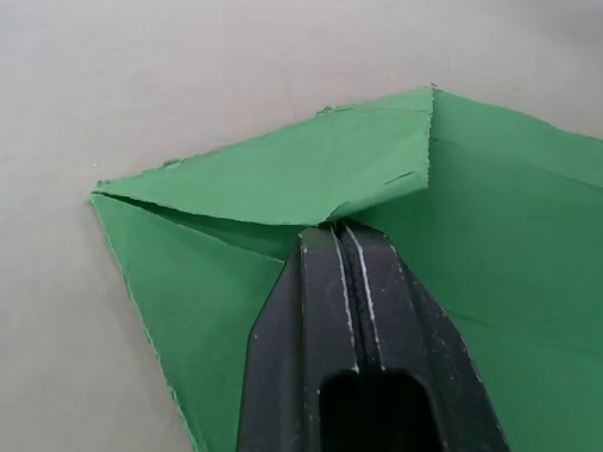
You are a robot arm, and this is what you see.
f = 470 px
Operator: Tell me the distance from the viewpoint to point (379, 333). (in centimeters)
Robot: approx. 6.2 cm
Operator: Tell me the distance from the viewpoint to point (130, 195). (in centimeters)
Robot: approx. 10.9 cm
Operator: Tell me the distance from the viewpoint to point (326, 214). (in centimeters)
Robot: approx. 8.7 cm
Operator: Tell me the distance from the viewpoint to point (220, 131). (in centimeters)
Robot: approx. 13.1 cm
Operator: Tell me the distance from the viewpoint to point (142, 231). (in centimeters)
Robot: approx. 10.5 cm
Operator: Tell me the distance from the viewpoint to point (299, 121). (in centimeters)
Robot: approx. 14.5 cm
